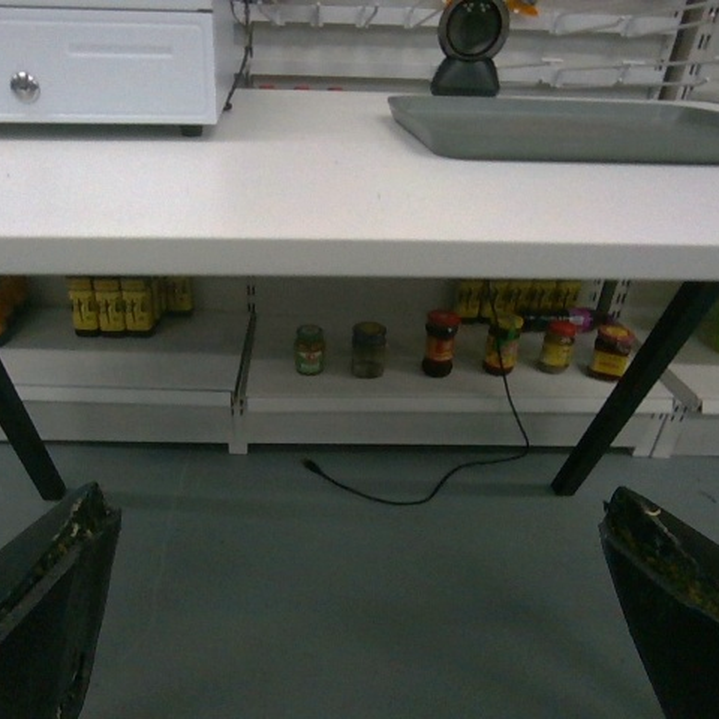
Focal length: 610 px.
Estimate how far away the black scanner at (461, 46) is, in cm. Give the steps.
True size ~ 8.0 cm
Edges: (440, 44), (499, 51)
Size in the image = sqrt((499 - 440)**2 + (51 - 44)**2) = 59 px
Distance = focal length * true size / size in the image = 610 * 8.0 / 59 = 82.7 cm
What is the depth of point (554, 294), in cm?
146.1
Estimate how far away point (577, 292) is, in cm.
147.1
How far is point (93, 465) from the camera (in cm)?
126.7
